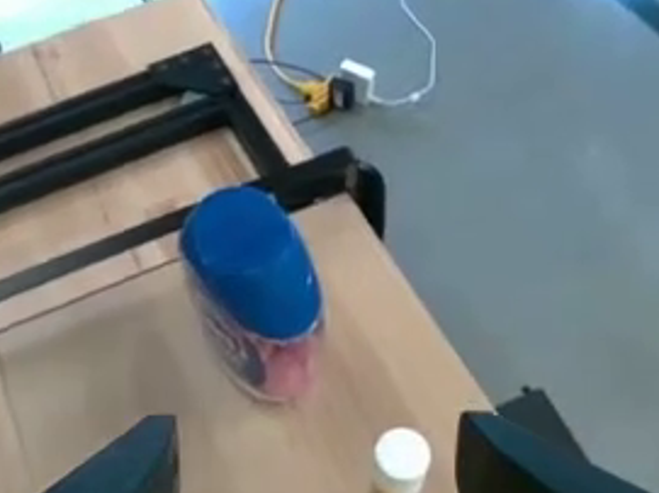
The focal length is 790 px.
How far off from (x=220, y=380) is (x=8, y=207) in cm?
33.3

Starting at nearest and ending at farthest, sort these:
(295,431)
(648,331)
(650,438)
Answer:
(295,431)
(650,438)
(648,331)

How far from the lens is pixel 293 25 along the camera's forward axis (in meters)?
2.05

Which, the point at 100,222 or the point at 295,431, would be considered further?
the point at 100,222

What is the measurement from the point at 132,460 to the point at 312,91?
1.84 metres

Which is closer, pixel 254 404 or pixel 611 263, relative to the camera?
pixel 254 404

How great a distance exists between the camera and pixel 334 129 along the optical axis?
1.84m

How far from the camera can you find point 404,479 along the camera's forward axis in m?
0.26

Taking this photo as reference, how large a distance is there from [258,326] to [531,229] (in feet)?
4.72

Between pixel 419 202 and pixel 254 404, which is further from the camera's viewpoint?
pixel 419 202

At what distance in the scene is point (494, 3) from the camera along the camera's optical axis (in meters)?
2.09

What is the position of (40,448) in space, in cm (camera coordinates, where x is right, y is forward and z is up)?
(-12.9, 33.5, -9.0)

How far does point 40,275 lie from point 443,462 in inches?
7.78

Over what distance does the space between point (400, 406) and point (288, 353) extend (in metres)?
0.07

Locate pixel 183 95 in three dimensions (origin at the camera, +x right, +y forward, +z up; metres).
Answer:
(-0.123, 0.661, 0.125)

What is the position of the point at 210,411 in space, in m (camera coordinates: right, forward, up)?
(-0.054, 0.346, -0.074)

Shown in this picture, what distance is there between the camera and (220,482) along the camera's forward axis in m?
0.33

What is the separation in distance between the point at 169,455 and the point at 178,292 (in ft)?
0.98

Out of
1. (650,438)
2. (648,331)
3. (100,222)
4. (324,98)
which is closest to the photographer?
(100,222)

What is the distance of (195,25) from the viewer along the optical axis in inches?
28.52

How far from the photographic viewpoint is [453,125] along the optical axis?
1.84 meters

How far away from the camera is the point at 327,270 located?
1.285 feet

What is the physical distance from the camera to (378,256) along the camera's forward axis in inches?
15.57
